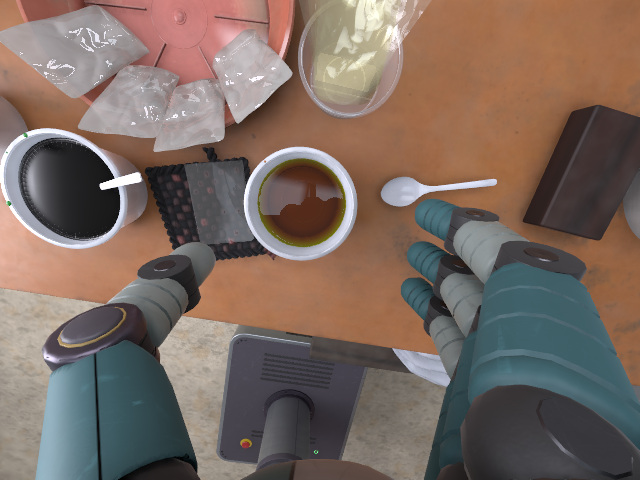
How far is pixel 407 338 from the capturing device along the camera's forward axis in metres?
0.36

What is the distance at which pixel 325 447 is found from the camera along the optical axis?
1021 mm

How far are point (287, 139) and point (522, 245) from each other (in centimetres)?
25.5

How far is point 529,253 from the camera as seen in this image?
0.10 metres

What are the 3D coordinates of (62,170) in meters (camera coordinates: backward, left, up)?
(-0.245, 0.262, 0.071)

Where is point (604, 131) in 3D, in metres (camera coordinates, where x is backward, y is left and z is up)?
(-0.269, -0.318, 0.121)

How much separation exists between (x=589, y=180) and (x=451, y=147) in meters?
0.16

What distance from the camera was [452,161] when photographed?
0.30 meters

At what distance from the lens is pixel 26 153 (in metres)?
0.24

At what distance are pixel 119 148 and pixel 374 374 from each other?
138.9 centimetres

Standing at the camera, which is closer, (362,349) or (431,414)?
(362,349)

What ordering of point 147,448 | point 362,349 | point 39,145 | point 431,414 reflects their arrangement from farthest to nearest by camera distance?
point 431,414 > point 362,349 > point 39,145 > point 147,448

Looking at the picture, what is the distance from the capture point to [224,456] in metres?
1.02

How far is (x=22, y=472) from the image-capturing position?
1.37 meters

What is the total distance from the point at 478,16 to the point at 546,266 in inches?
12.59

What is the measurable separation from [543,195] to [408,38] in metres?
0.25

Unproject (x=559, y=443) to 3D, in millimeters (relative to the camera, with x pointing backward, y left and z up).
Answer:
(-41, -41, -35)

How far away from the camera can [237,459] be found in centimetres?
102.4

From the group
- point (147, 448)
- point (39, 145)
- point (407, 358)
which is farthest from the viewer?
point (407, 358)

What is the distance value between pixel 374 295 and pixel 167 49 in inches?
15.12

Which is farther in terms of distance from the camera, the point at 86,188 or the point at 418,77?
the point at 418,77

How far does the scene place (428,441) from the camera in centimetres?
140.3

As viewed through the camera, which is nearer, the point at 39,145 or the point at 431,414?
the point at 39,145
